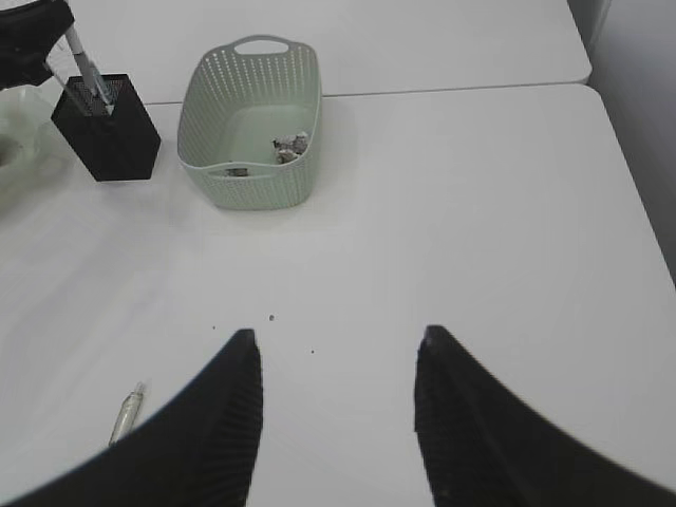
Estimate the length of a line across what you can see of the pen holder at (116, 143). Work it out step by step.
Actual span ~ 9.4 cm
Edges: (73, 147), (144, 109)
Span in the image = sqrt((144 - 73)**2 + (147 - 109)**2) = 81 px
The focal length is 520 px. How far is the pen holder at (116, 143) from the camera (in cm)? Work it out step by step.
Depth = focal length * actual span / span in the image = 520 * 9.4 / 81 = 60.3 cm
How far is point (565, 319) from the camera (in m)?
0.512
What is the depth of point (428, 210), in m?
0.599
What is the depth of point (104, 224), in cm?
62.9
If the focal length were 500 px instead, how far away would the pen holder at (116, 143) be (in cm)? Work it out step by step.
Depth = focal length * actual span / span in the image = 500 * 9.4 / 81 = 58.0 cm
